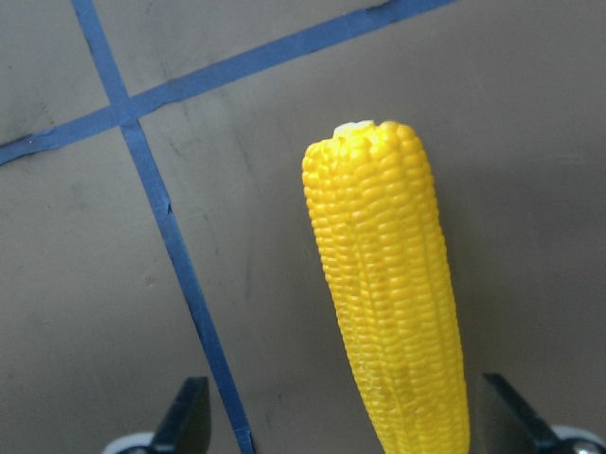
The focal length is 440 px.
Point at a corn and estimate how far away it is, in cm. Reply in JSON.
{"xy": [366, 175], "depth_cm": 15.9}
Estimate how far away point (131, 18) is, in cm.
20.2
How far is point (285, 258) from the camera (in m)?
0.215
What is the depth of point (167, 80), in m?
0.206
